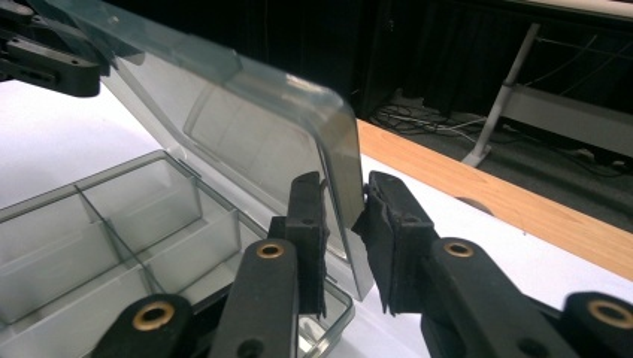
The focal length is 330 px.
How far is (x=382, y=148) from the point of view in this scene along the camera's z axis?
15.88 inches

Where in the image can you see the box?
(112,217)

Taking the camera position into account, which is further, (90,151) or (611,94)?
(611,94)

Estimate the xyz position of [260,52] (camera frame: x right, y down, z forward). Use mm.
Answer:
(-250, -569, 1460)

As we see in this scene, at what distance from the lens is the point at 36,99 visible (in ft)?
1.289

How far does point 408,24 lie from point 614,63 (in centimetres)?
88.7

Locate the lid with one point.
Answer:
[247, 127]

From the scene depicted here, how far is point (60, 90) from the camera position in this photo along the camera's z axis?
7.34 inches

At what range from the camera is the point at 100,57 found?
0.632 ft

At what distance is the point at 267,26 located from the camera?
1.392 metres

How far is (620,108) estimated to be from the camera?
1388 millimetres

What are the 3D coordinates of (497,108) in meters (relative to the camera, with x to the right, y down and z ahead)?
(0.796, -0.310, 1.412)

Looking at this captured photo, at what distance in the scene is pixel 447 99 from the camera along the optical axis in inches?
75.35

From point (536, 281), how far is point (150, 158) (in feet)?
1.012

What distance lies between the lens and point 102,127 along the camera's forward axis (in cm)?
35.7

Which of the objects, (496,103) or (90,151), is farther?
(496,103)

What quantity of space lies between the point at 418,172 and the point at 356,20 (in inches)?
45.89

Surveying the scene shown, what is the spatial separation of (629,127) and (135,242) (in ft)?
5.470

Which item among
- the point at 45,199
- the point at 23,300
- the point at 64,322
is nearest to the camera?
the point at 64,322
